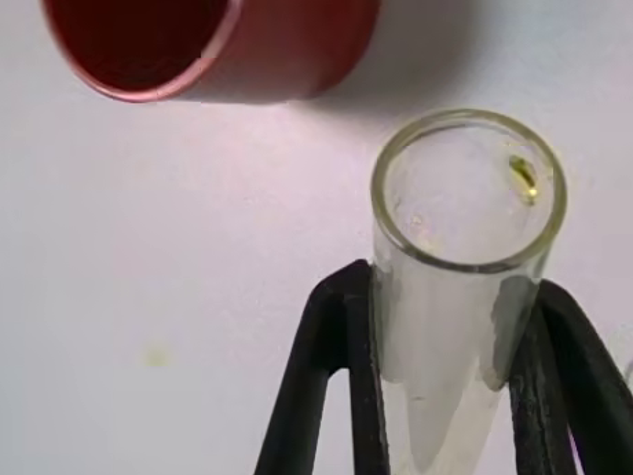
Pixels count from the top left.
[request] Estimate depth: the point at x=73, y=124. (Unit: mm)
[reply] 419
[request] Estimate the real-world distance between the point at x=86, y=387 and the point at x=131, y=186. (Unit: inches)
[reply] 4.0
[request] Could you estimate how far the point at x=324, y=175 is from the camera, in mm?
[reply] 349
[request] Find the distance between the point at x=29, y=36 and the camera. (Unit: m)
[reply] 0.428
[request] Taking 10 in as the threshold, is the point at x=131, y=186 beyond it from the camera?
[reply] yes
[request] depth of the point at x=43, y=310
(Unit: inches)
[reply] 17.3
